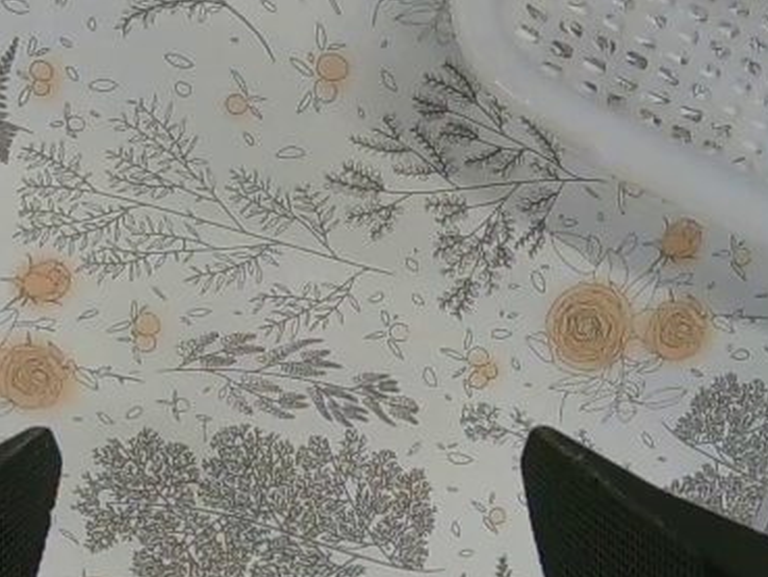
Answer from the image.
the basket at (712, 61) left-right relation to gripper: Right.
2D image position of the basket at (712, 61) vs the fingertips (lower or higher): Higher.
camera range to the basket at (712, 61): 34.7 centimetres.
